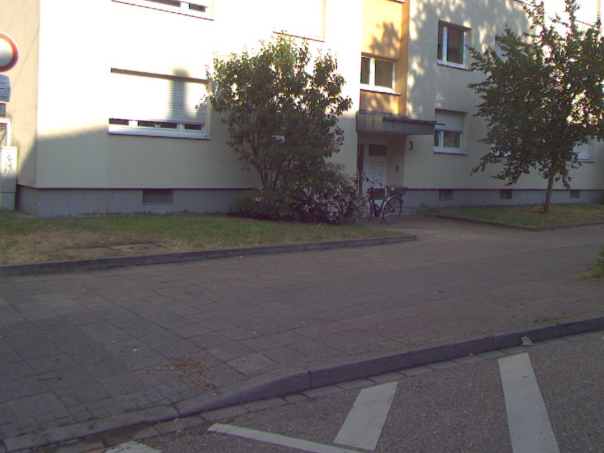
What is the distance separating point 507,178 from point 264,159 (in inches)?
470

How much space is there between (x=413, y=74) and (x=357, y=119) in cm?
270

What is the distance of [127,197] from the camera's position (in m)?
13.1

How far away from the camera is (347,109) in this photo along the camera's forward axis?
1672cm

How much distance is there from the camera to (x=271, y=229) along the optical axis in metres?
11.1

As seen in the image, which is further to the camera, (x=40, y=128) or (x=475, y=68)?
(x=475, y=68)

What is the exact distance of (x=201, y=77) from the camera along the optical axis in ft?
45.4

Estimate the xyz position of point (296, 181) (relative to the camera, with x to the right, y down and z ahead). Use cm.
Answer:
(-13, -94, 1286)

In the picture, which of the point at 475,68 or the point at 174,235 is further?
the point at 475,68

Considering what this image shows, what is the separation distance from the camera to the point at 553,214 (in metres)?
18.1

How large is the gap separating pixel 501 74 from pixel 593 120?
2.81 m

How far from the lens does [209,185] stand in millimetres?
14286

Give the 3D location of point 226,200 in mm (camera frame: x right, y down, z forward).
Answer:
(-1858, -609, 14680)

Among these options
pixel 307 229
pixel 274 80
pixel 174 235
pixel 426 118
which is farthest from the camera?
pixel 426 118

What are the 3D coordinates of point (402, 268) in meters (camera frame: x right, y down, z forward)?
(1.42, 0.57, 8.63)

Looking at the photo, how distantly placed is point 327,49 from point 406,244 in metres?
7.03

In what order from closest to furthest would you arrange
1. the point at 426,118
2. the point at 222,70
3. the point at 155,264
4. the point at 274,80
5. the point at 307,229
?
the point at 155,264, the point at 307,229, the point at 222,70, the point at 274,80, the point at 426,118

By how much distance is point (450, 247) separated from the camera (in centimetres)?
1102

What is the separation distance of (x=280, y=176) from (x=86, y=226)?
461cm

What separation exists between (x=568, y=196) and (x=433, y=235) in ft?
46.6

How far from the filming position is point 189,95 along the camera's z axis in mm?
13874

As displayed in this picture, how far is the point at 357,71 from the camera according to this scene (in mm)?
16787

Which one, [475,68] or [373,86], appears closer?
[373,86]
